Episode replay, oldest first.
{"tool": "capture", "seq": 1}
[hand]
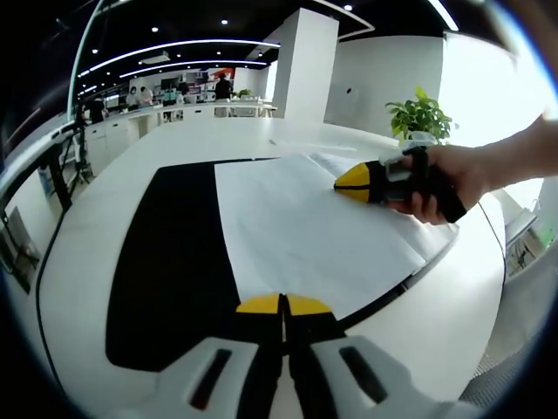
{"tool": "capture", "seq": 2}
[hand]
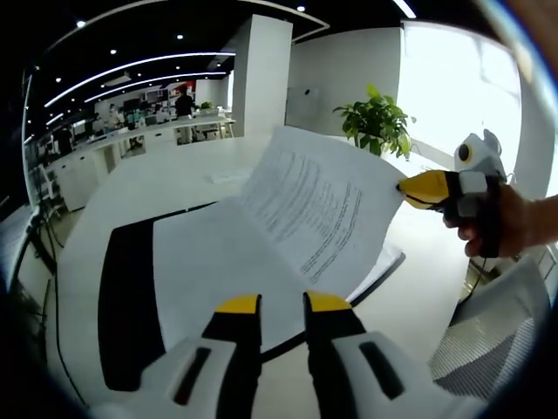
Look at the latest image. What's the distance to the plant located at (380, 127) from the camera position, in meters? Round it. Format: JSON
{"result_m": 0.7}

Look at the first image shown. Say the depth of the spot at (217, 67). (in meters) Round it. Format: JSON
{"result_m": 4.8}

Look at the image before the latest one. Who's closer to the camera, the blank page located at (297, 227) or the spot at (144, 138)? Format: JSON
{"result": "blank page located at (297, 227)"}

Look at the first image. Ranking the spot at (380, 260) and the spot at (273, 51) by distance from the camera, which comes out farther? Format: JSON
{"result": "spot at (273, 51)"}

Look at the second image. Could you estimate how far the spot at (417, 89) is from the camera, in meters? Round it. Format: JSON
{"result_m": 1.5}

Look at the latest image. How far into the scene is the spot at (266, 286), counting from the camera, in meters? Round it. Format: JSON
{"result_m": 0.2}

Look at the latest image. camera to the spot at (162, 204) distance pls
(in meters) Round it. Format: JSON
{"result_m": 0.4}

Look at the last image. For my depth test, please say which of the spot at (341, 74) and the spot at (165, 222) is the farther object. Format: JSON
{"result": "spot at (341, 74)"}

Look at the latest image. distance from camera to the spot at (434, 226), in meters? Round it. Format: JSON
{"result_m": 0.4}

